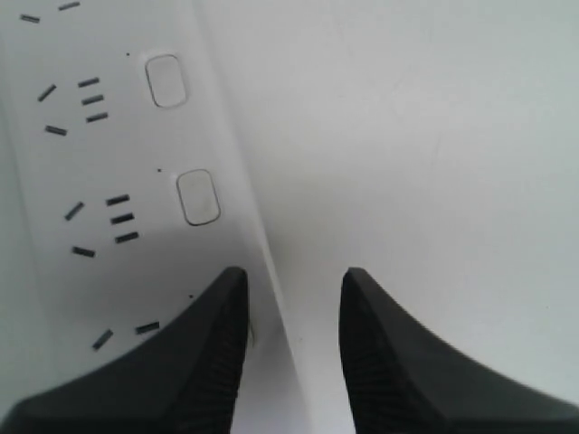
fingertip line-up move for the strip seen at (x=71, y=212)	Left by 72 mm, up by 18 mm
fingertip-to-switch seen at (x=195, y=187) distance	58 mm
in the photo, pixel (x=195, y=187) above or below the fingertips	Above
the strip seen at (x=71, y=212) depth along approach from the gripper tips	34 mm
